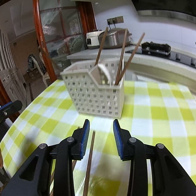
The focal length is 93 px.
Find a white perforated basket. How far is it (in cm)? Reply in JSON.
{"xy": [97, 98], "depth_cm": 22.9}
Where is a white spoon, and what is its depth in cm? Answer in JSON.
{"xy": [106, 72], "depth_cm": 24.2}
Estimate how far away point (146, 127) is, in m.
0.22
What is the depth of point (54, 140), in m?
0.23
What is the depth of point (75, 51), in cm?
123.7
